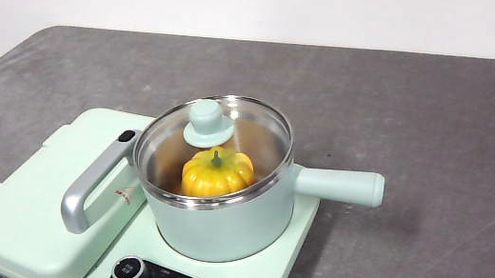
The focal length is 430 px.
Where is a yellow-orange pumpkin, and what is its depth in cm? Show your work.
Position in the image: (216, 171)
Opposite edges: (182, 171), (254, 171)
Apparent span = 254 - 182 = 72 px
Actual span ~ 7.9 cm
Depth = focal length * actual span / apparent span = 430 * 7.9 / 72 = 47.2 cm
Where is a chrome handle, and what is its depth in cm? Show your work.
Position in the image: (89, 177)
Opposite edges: (65, 228), (120, 134)
Apparent span = sqrt((120 - 65)**2 + (228 - 134)**2) = 109 px
Actual span ~ 12.3 cm
Depth = focal length * actual span / apparent span = 430 * 12.3 / 109 = 48.5 cm
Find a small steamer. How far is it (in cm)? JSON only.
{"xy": [226, 218], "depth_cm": 38.7}
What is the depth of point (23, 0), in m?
1.102
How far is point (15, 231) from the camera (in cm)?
46.5
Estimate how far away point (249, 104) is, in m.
0.455
